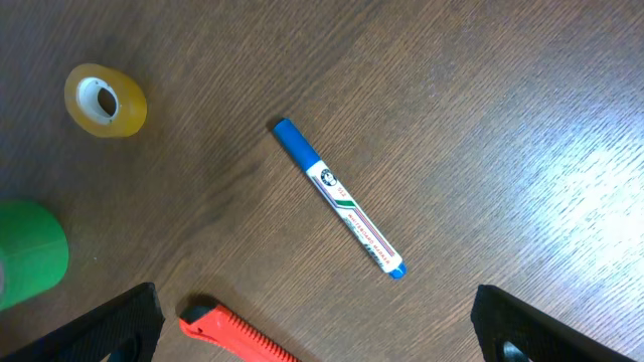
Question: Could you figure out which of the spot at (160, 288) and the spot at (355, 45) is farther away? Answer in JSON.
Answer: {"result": "spot at (160, 288)"}

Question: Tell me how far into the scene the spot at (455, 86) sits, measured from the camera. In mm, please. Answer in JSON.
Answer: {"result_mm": 221}

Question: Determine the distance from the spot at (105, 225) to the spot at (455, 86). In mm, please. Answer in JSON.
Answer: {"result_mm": 303}

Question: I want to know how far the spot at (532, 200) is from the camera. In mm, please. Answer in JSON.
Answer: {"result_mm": 223}

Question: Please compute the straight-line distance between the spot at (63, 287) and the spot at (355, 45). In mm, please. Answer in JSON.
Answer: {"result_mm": 332}

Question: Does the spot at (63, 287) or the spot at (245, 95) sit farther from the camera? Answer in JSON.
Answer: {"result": "spot at (63, 287)"}

